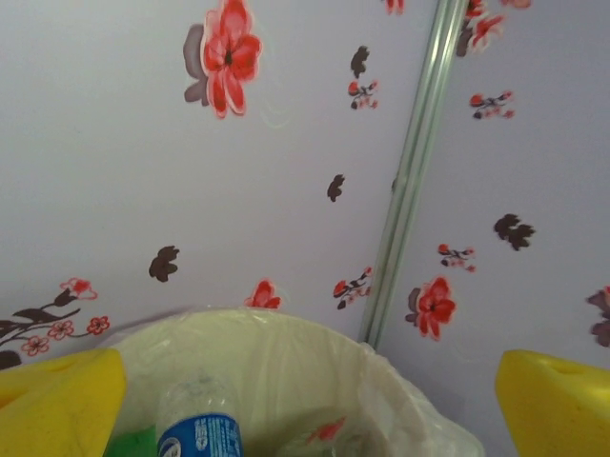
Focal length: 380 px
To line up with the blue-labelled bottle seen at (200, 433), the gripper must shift left.
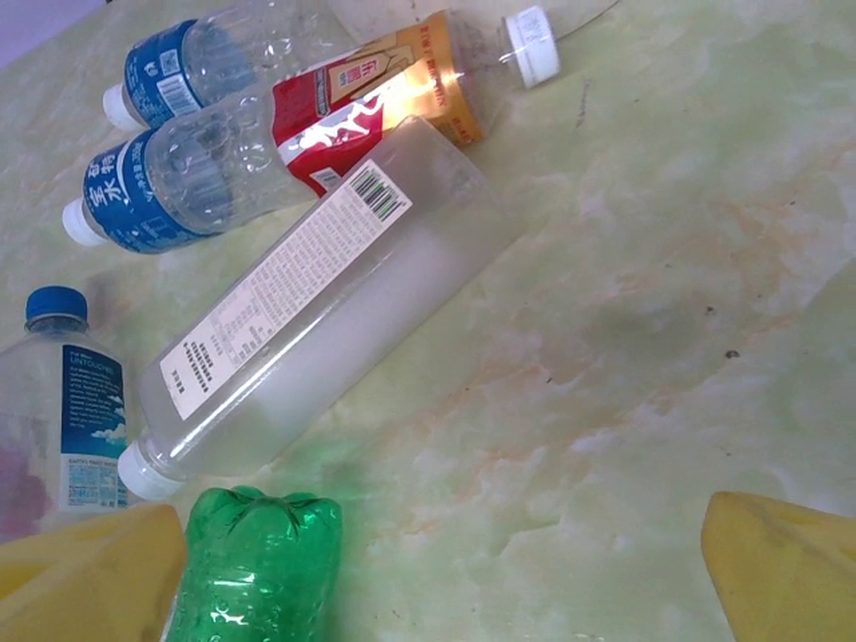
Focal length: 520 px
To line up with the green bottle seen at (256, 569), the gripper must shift left.
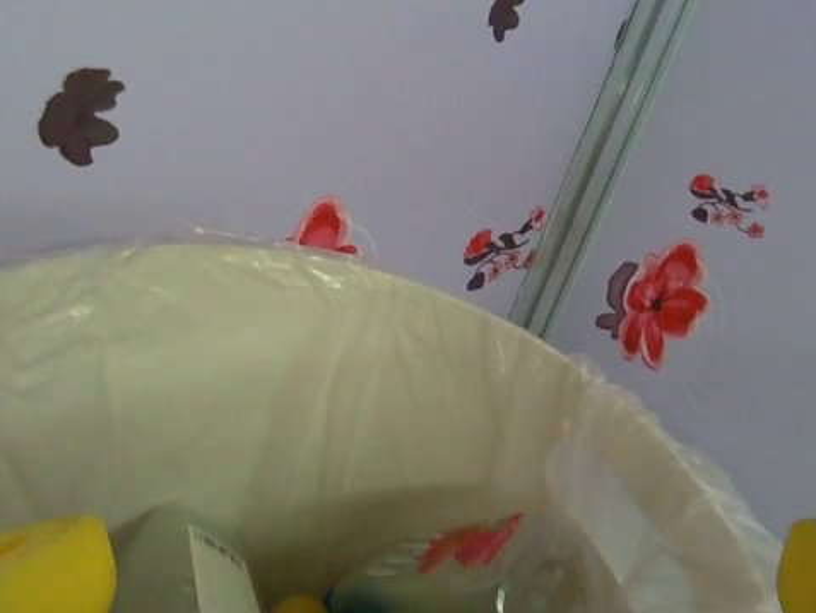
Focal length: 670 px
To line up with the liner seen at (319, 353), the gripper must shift left.
